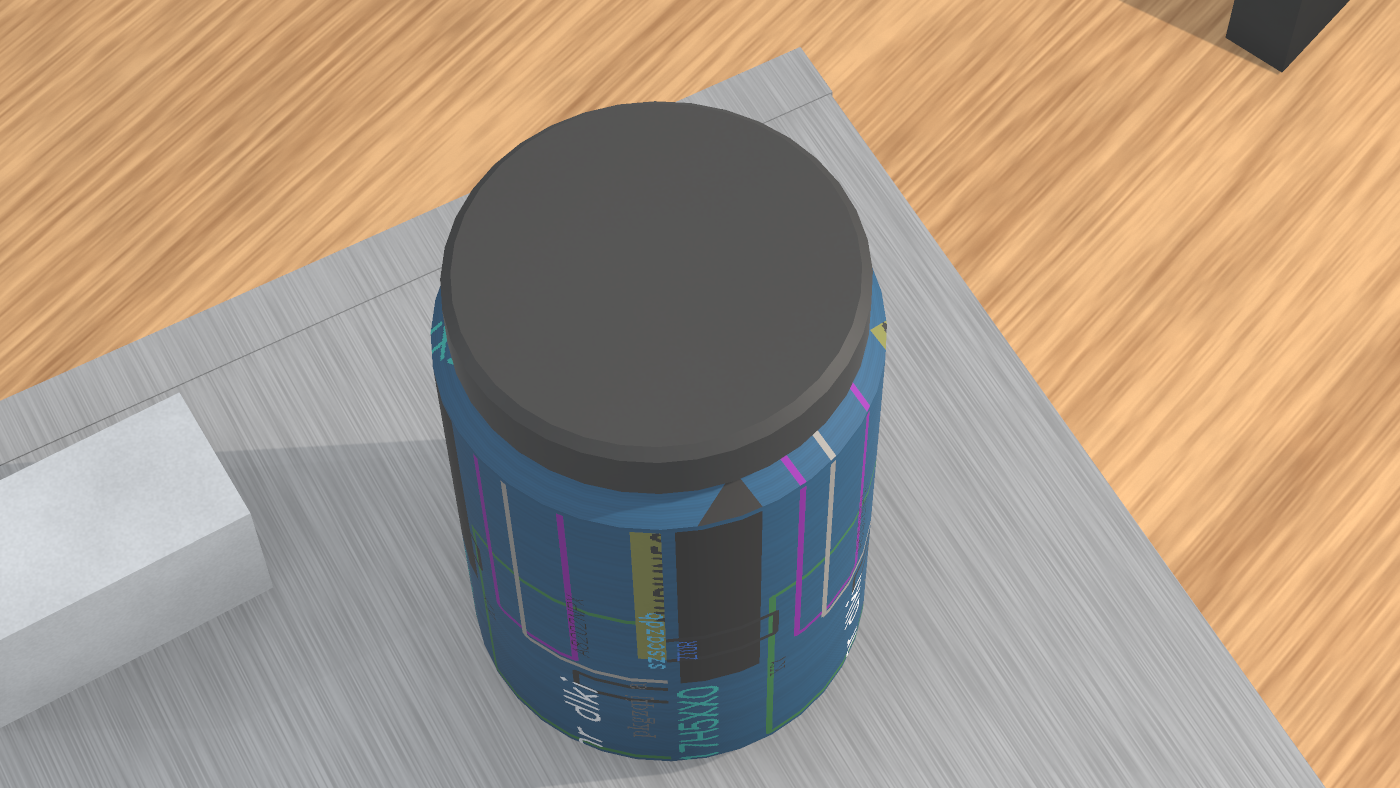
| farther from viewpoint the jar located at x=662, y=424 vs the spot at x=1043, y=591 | spot at x=1043, y=591 |
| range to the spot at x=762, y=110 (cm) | 67.5 |
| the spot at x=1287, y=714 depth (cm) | 169.4 |
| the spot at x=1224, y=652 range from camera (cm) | 60.0 |
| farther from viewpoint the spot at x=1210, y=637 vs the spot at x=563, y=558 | spot at x=1210, y=637 |
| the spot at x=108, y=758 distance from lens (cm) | 58.9 |
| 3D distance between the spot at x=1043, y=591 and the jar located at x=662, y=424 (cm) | 15.4 |
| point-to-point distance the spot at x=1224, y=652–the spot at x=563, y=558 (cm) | 16.5 |
